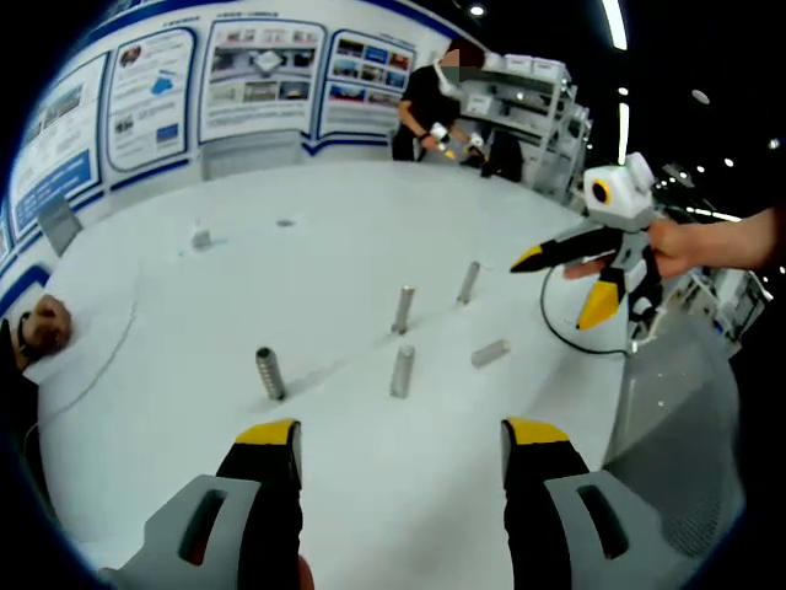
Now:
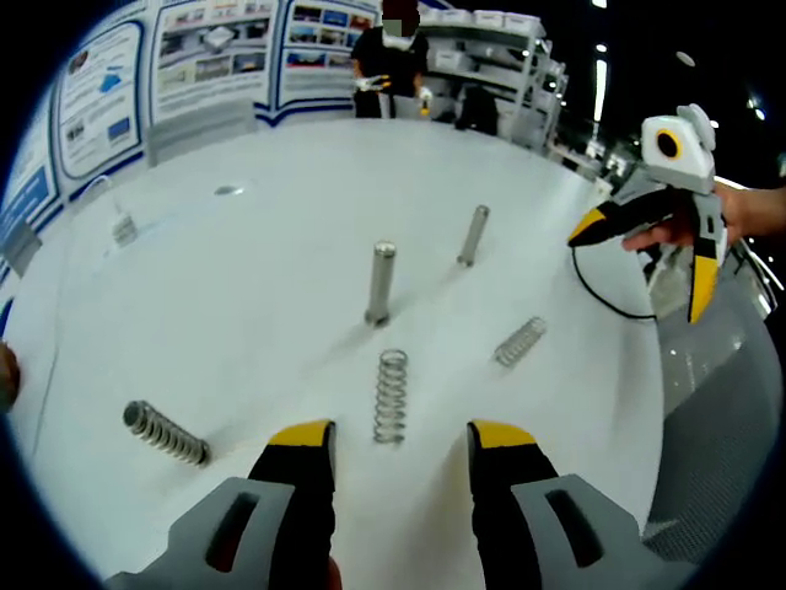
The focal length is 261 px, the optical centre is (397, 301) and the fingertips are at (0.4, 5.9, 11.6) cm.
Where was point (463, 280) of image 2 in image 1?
[461, 313]
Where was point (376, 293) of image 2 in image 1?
[400, 314]
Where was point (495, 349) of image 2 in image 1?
[471, 355]
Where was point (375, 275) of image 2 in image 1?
[400, 303]
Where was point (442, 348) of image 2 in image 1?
[438, 352]
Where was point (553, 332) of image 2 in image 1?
[514, 352]
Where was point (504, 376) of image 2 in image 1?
[474, 373]
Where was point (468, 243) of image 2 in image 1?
[464, 288]
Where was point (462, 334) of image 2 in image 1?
[452, 346]
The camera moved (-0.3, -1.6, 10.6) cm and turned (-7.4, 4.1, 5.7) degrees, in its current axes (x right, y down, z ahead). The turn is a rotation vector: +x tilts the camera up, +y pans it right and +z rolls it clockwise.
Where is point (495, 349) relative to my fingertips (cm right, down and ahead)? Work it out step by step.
Same point in image 1: (471, 355)
Lens distortion: small
With the camera's turn undone = (471, 355) rotated by (7.4, -4.1, -5.7) degrees = (453, 314)
Shift in x = 453 - 495 = -42 px
Pixels from centre = 453 - 397 = 56 px
Depth = (focal length * move right - pixels from centre * move ahead) / shift = (261 * (-0.3) - 56 * 10.6) / (-42) = (-78.3 - 593.6) / (-42) = -671.9 / (-42) = 16.0 cm
Right of the camera: about 6.4 cm
Down from the camera: about 3.2 cm
Offset = (right, down, depth) - fingertips = (6.4, 3.2, 16.0) - (0.4, 5.9, 11.6) = (6.0, -2.7, 4.4) cm
Is that point where the fingertips would close? no
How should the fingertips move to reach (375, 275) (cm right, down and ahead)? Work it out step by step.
Same point in image 1: (400, 303)
Lens distortion: small
With the camera's turn undone = (400, 303) rotated by (7.4, -4.1, -5.7) degrees = (380, 270)
Shift in x = 380 - 375 = 5 px, too small to triangulate
Depth: about 14.4 cm
Right of the camera = (x - centre x) * depth / focal length = (375 - 397) * 14.4 / 261 = -1.2 cm
Down from the camera = (y - centre y) * depth / focal length = (275 - 301) * 14.4 / 261 = -1.4 cm
Offset = (right, down, depth) - fingertips = (-1.2, -1.4, 14.4) - (0.4, 5.9, 11.6) = (-1.6, -7.3, 2.8) cm
Is that point where the fingertips would close? no
